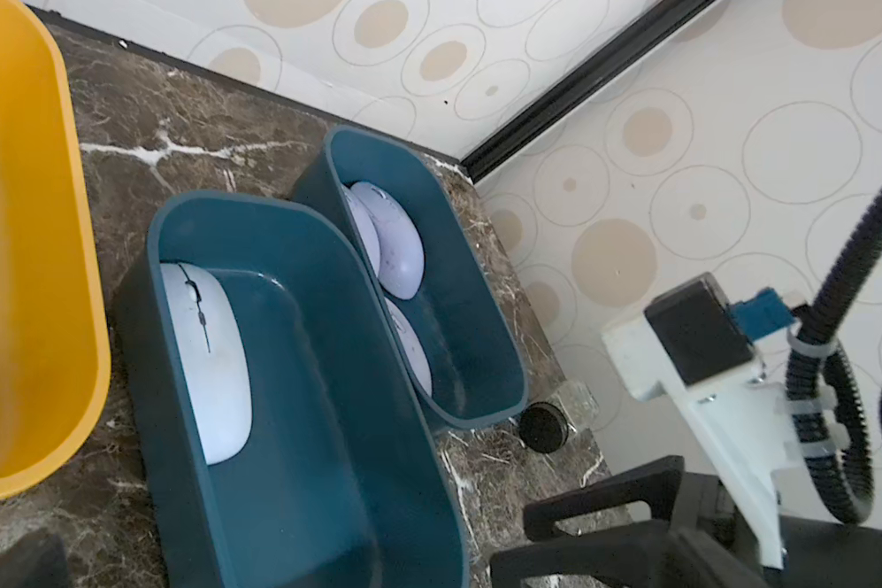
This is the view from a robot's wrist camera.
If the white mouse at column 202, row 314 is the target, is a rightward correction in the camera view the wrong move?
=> yes
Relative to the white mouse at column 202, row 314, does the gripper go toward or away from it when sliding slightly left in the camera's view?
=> toward
